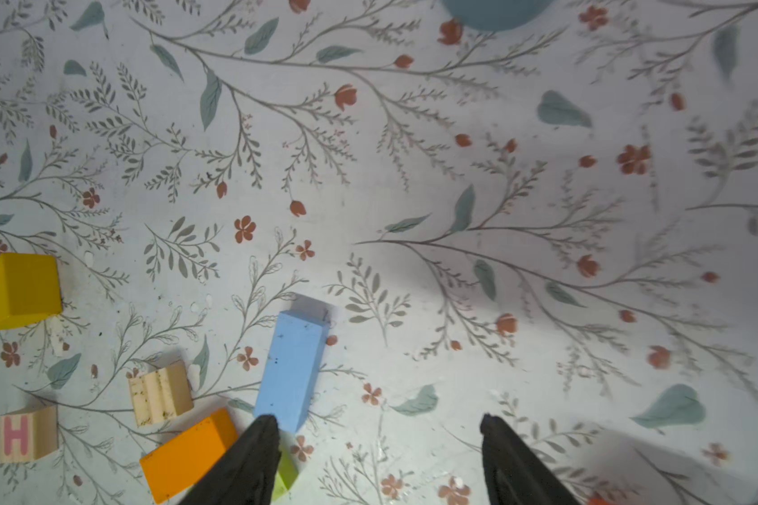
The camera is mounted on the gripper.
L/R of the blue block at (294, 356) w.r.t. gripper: left
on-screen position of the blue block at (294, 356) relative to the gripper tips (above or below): above
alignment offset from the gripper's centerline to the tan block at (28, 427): left 9.2 inches, down 3.8 inches
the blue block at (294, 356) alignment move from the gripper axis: left 1.9 inches, down 1.5 inches
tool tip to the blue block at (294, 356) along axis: 2.9 inches
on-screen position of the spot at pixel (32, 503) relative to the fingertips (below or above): below
